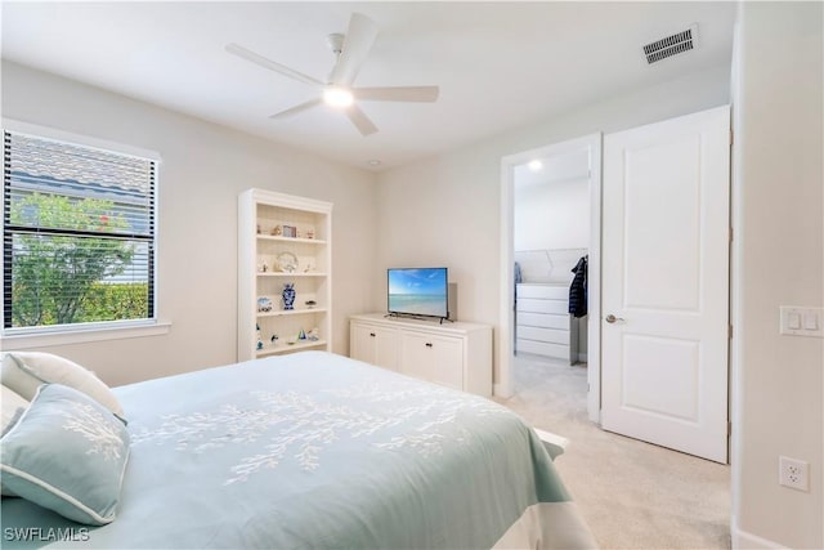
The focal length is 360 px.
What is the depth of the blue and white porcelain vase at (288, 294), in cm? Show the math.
Edge pixels: (288, 282), (288, 310)
Actual size ≈ 29.4 cm
Size in the image = 310 - 282 = 28 px
Distance from the camera = focal length × actual size / size in the image = 360 × 29.4 / 28 = 378.0 cm
